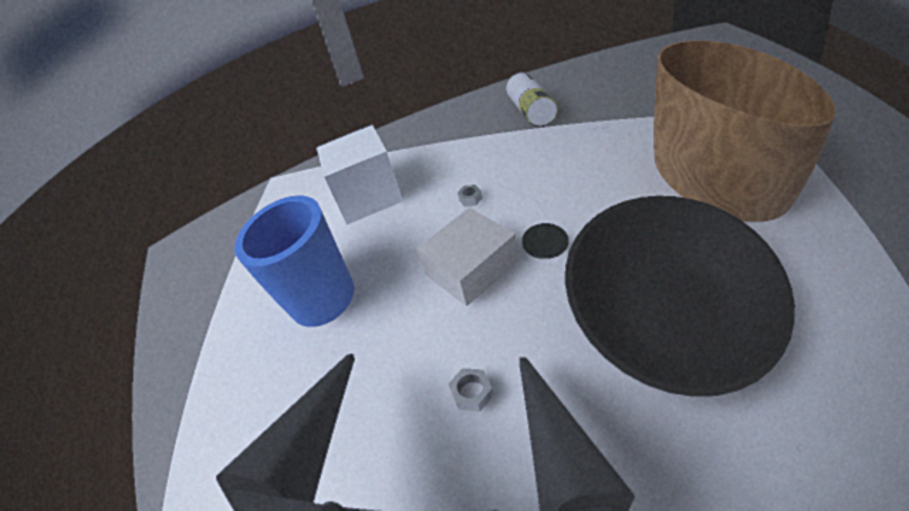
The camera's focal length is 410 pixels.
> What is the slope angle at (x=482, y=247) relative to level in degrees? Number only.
0
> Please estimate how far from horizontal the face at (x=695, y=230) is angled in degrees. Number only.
51
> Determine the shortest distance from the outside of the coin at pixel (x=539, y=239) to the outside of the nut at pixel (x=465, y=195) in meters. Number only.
0.04
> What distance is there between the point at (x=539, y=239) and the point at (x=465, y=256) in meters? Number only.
0.05
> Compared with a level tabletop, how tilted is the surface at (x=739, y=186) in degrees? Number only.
85
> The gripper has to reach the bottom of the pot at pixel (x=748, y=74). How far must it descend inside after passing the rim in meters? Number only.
0.07
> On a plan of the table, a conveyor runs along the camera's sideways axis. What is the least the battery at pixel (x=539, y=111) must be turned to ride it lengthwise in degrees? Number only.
79
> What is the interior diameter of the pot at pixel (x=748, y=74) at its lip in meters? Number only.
0.11
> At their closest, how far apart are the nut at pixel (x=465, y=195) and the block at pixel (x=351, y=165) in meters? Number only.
0.04
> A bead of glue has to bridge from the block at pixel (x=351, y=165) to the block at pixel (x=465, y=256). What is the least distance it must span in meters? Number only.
0.06
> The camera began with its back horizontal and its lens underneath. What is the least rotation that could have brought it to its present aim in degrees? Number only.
43
